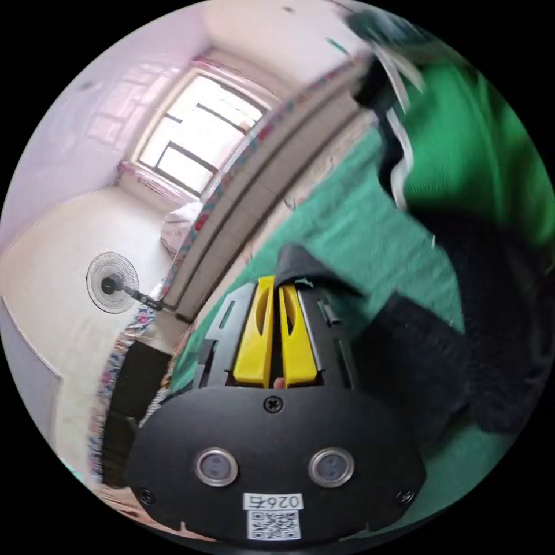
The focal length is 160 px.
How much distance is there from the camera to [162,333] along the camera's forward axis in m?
1.756

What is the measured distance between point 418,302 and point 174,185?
4778mm

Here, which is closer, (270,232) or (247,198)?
(270,232)

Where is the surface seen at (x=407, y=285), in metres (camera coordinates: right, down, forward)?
(0.211, 0.004, 0.215)

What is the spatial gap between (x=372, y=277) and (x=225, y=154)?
4392 mm

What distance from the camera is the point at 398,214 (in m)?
0.272

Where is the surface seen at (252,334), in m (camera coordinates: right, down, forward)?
(-0.013, 0.026, 0.078)

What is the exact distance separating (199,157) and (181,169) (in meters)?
0.537

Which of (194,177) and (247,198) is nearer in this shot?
(247,198)

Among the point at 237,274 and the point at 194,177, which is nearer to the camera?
the point at 237,274

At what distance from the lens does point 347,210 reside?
0.416 meters

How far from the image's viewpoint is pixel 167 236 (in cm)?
276.5

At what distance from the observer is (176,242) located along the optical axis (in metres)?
2.729

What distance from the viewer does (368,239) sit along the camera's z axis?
0.320 metres

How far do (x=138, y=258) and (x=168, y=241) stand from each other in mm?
713

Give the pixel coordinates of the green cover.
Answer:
(352, 230)

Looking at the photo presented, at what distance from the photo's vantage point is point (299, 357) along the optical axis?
67 mm

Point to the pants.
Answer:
(415,352)

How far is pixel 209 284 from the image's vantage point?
195.0 centimetres
